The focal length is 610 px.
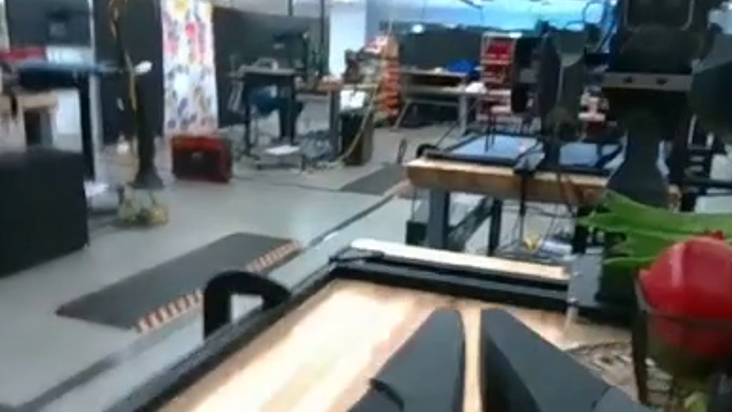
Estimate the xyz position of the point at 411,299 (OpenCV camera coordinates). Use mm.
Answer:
(57, 115, 749)

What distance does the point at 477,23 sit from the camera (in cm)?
516.2

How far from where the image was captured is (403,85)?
5.53 meters

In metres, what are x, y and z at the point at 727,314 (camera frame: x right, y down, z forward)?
(0.245, 0.074, 0.390)

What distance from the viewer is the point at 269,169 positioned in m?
5.74

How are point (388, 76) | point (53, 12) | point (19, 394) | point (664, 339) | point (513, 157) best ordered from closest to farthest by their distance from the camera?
point (664, 339) < point (513, 157) < point (19, 394) < point (53, 12) < point (388, 76)

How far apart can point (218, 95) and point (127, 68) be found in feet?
5.82

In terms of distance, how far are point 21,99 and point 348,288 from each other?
340.4 centimetres

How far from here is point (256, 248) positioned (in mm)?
3603

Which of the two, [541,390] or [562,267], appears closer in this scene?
[541,390]

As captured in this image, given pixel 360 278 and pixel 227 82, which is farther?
pixel 227 82

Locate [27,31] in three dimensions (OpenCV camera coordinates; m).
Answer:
(-1.998, -1.036, 3.870)

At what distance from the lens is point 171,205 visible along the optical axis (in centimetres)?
454.0

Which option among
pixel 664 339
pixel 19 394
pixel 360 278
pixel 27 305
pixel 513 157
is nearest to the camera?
pixel 664 339

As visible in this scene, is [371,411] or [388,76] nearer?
[371,411]

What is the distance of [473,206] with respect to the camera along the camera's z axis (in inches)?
87.19

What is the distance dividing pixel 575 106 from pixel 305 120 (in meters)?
5.71

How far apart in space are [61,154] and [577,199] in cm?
275.5

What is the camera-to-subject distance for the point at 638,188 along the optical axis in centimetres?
62.7

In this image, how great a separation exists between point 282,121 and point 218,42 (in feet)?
3.04

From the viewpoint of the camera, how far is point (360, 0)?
5379mm

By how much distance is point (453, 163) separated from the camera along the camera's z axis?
180.6 centimetres

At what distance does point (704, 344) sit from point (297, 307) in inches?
17.31
